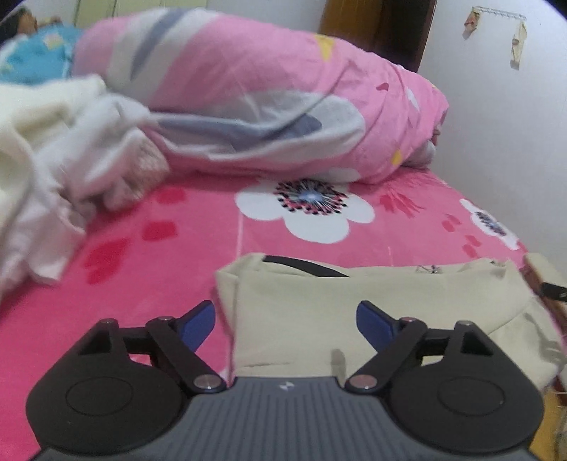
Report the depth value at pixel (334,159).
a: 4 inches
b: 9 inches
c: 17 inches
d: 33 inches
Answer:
c
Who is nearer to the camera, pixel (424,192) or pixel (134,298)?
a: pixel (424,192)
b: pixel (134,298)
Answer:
b
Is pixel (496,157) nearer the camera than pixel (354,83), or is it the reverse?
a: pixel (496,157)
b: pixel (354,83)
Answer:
b
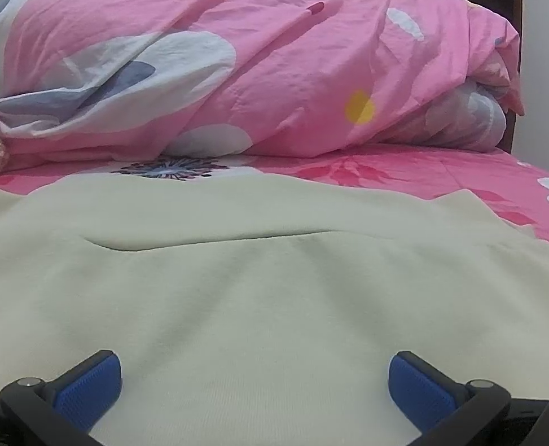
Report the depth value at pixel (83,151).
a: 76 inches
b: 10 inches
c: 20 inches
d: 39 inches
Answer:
c
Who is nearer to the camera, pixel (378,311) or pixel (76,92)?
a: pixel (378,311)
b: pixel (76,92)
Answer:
a
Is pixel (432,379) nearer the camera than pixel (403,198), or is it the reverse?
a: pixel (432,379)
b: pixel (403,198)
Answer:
a
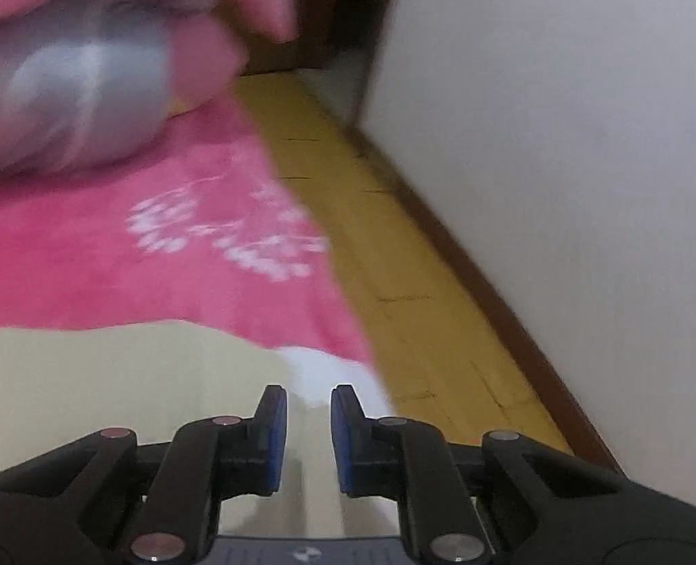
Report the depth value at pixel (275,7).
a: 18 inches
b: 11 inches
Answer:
a
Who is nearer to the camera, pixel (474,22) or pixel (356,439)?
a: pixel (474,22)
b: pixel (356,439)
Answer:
b
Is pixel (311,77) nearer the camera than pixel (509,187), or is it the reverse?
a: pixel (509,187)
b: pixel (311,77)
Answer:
a
